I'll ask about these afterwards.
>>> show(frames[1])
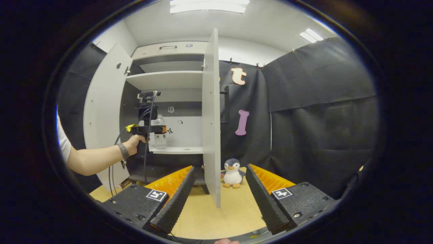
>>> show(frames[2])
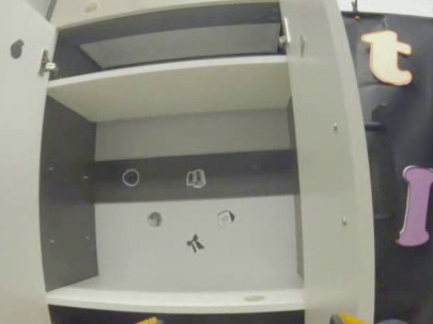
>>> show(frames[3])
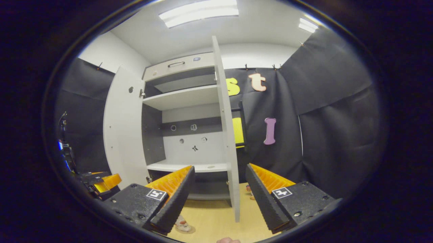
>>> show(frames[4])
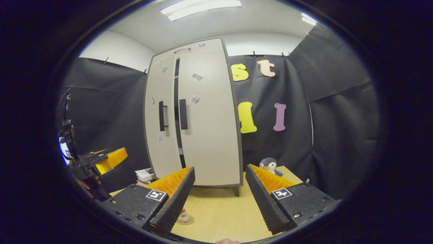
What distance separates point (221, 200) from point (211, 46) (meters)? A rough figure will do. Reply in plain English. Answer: It comes to 0.99 m.
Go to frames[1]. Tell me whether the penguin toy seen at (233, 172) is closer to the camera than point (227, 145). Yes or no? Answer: Yes
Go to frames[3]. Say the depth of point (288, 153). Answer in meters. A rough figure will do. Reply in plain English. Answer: I'd say 0.95 m.
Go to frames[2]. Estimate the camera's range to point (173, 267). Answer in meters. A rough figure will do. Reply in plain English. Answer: Maybe 0.79 m.
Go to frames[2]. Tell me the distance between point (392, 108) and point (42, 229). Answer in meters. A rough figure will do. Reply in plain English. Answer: About 1.12 m apart.
